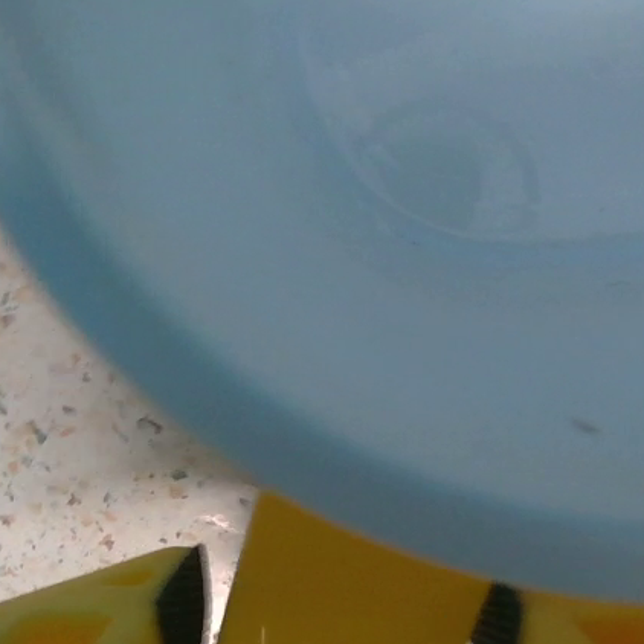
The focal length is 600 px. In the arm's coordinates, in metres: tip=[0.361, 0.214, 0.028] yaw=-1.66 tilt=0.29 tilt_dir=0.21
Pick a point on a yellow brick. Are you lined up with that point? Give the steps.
Yellow brick: pixel (348, 594)
Where the gripper would land: (336, 577)
Offset right in the image ≈ 0.003 m
Offset up in the image ≈ 0.006 m (measured in the arm's xy plane; from this camera angle, the point appears below the landing spot)
Image right, in the arm's axes = (cos(yaw), sin(yaw)) = (cos(-1.66), sin(-1.66)) = (-0.089, -0.996)
Image up, in the arm's axes = (-sin(yaw), cos(yaw)) = (0.996, -0.089)
Move = offset right × image right + offset up × image up = 0.003 × (-0.089, -0.996) + 0.006 × (0.996, -0.089) = (0.006, -0.004) m
New position = tip + move = (0.361, 0.214) + (0.006, -0.004) = (0.367, 0.210) m
Distance to move = √(0.006² + (-0.004)²) = 0.007 m
Lined up (within 0.02 m)? 0.007 < 0.02, so yes
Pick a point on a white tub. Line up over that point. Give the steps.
White tub: pixel (449, 214)
Where the gripper would land: (336, 577)
Offset right in the image ≈ 0.018 m
Offset up in the image ≈ 0.055 m
Image right, in the arm's axes = (cos(yaw), sin(yaw)) = (cos(-1.66), sin(-1.66)) = (-0.089, -0.996)
Image up, in the arm's axes = (-sin(yaw), cos(yaw)) = (0.996, -0.089)
Move = offset right × image right + offset up × image up = 0.018 × (-0.089, -0.996) + 0.055 × (0.996, -0.089) = (0.053, -0.023) m
New position = tip + move = (0.361, 0.214) + (0.053, -0.023) = (0.414, 0.191) m
Distance to move = √(0.053² + (-0.023)²) = 0.058 m
Already lined up (within 0.02 m)? 0.058 ≥ 0.02, so no
